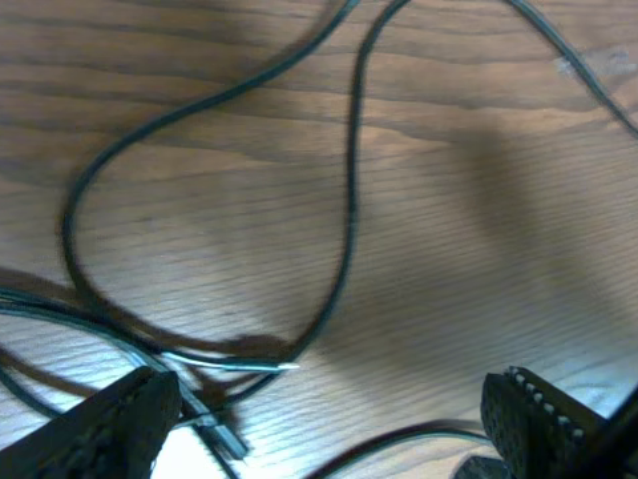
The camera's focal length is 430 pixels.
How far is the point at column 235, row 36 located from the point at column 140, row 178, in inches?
That's roughly 3.0 in.

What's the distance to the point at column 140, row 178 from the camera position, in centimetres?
Roughly 18.0 cm.

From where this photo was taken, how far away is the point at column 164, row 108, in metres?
Approximately 0.184 m.

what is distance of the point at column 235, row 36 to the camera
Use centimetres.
I'd say 19.5 cm.

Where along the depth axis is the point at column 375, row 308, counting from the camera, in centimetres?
It's roughly 22.3 cm from the lens.

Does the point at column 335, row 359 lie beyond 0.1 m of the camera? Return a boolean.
True

